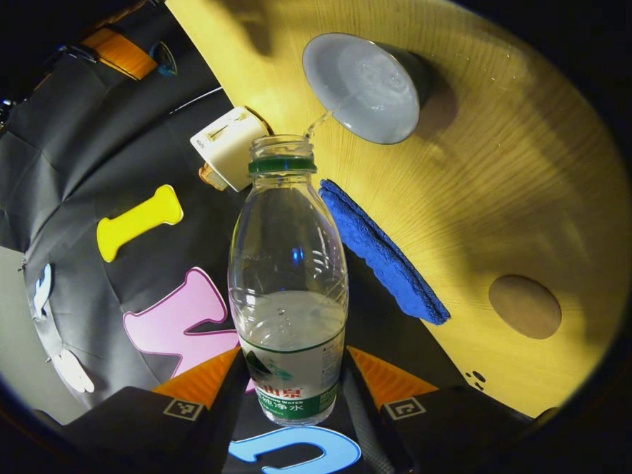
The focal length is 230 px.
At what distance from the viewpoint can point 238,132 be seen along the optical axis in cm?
39.2

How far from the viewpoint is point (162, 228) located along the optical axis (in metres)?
0.490

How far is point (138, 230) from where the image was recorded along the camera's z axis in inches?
18.89

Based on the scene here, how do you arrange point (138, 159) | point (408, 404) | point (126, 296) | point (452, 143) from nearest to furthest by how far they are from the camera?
1. point (408, 404)
2. point (452, 143)
3. point (126, 296)
4. point (138, 159)

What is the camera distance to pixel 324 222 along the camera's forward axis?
0.102m

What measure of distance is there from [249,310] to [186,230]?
49.2 centimetres

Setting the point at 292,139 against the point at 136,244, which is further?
the point at 136,244

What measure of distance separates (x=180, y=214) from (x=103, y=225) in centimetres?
29.8

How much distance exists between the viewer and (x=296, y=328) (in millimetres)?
94

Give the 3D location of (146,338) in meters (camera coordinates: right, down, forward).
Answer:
(-0.393, 0.266, 0.380)

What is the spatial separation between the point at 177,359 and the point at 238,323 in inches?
17.76

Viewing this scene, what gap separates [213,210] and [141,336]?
0.407 meters

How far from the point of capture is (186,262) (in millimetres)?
462

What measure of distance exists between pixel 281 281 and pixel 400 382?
0.269 ft

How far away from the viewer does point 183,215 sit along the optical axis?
510mm

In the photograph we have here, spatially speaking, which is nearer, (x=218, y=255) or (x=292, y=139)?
(x=292, y=139)

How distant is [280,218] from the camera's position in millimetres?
94

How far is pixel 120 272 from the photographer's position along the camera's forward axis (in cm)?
43.6

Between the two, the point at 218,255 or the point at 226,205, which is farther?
the point at 226,205

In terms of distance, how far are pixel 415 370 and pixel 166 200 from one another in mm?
783

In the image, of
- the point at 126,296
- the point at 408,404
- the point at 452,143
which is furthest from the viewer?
the point at 126,296

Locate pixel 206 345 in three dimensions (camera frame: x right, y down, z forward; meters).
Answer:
(-0.221, 0.250, 0.385)

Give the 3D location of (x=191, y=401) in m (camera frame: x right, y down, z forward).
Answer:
(-0.050, 0.077, 0.060)
